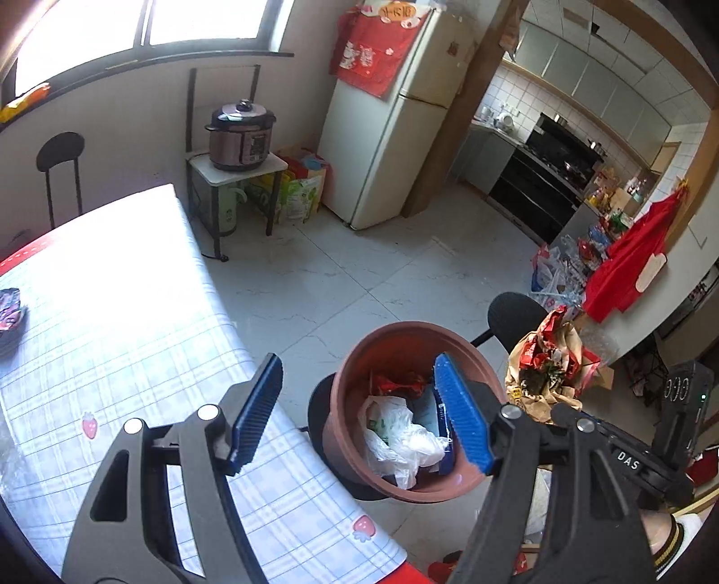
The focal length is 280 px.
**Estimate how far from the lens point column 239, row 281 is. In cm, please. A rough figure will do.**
120 cm

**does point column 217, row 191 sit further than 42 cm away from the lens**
yes

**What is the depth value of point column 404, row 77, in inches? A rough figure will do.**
39 in

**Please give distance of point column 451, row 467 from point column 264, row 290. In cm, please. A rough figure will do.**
108 cm

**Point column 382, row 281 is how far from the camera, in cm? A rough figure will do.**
148 cm

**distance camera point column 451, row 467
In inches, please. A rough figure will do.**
13 in

